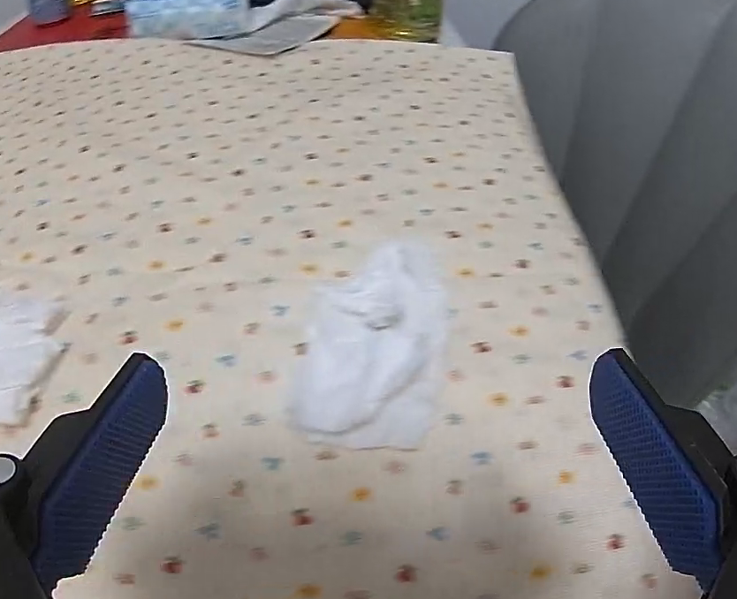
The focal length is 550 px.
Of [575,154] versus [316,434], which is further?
[575,154]

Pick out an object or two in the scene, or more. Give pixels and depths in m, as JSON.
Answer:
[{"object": "table", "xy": [216, 170], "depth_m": 0.363}]

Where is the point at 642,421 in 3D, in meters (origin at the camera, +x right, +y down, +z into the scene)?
(0.050, 0.024, 0.090)

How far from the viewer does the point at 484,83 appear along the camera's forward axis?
0.513 meters

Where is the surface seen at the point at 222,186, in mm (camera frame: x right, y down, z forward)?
(-99, -74, 351)

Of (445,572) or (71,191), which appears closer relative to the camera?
(445,572)

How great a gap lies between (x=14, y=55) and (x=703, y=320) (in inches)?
32.77

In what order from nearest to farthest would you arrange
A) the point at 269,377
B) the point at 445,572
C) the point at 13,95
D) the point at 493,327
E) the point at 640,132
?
1. the point at 445,572
2. the point at 269,377
3. the point at 493,327
4. the point at 13,95
5. the point at 640,132

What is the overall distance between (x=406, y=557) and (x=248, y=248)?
7.65 inches

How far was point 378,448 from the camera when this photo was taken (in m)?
0.232

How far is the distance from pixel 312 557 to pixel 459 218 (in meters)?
0.231

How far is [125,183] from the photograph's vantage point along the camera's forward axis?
13.61 inches

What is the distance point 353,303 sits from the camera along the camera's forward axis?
267 millimetres

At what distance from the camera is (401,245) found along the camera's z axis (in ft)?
0.966

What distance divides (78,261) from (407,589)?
0.817 feet

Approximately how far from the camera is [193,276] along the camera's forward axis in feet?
0.963

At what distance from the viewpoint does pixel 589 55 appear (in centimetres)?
58.5

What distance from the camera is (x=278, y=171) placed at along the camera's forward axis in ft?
1.209
